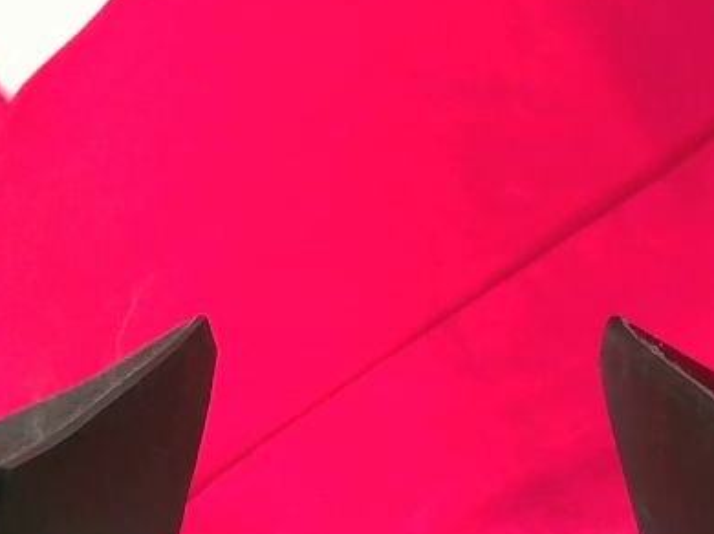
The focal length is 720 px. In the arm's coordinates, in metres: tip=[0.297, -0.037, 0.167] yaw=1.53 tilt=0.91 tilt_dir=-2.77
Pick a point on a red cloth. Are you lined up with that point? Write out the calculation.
Red cloth: at (476, 79)
Spot straight below the gripper: (581, 272)
Offset right in the image ≈ -0.042 m
Offset up in the image ≈ 0.077 m
Image right, in the arm's axes = (cos(yaw), sin(yaw)) = (cos(1.53), sin(1.53)) = (0.041, 0.999)
Image up, in the arm's axes = (-sin(yaw), cos(yaw)) = (-0.999, 0.041)
Move = offset right × image right + offset up × image up = -0.042 × (0.041, 0.999) + 0.077 × (-0.999, 0.041) = (-0.079, -0.039) m
New position = tip + move = (0.297, -0.037) + (-0.079, -0.039) = (0.218, -0.076) m
Length of the move = √((-0.079)² + (-0.039)²) = 0.088 m
Lined up (within 0.02 m)? 0.088 ≥ 0.02, so no
